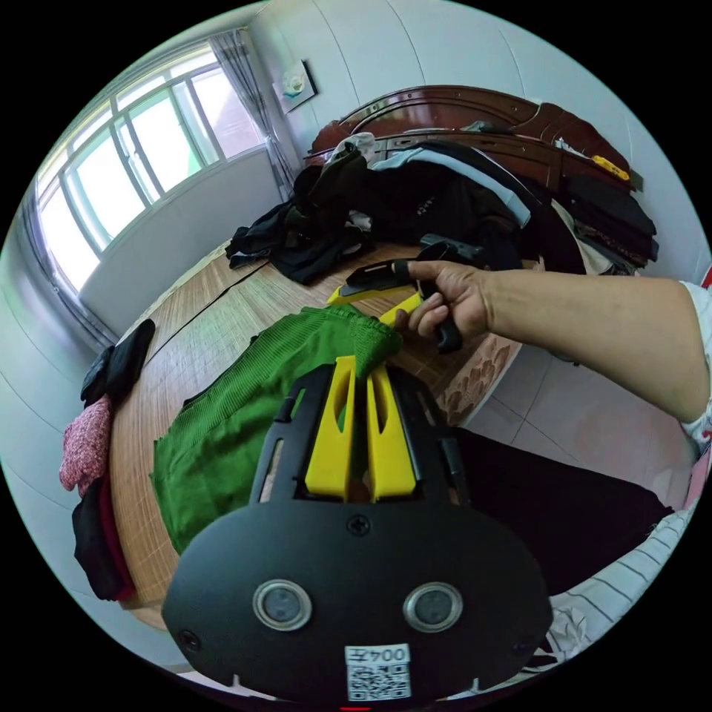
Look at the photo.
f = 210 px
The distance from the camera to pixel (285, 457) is 68 millimetres.
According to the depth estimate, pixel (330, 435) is 78 millimetres from the camera.
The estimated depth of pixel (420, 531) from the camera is 44 millimetres.
